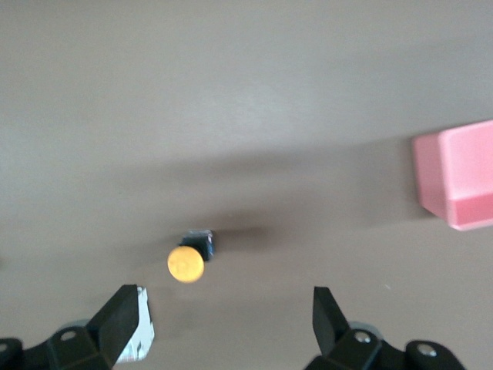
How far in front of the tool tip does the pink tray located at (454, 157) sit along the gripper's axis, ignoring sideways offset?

22.4 centimeters

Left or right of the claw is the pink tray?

right

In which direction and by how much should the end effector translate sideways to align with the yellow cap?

5.4 centimeters left

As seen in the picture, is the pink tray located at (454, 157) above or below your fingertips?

above

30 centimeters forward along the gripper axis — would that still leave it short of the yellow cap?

nope

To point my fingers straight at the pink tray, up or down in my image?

up

